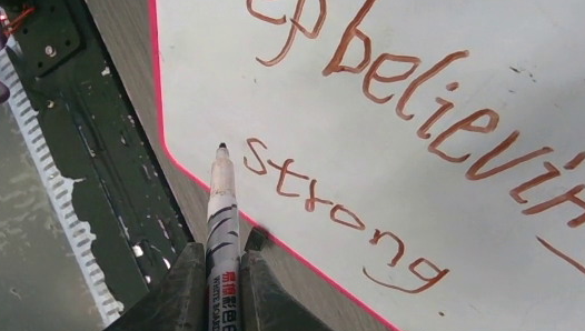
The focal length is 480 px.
farther from camera (the spot at (261, 107) vs the spot at (68, 126)) = The spot at (68, 126)
the spot at (357, 299)-the spot at (330, 117) closer to camera = The spot at (330, 117)
depth to the spot at (569, 159) = 204 millimeters
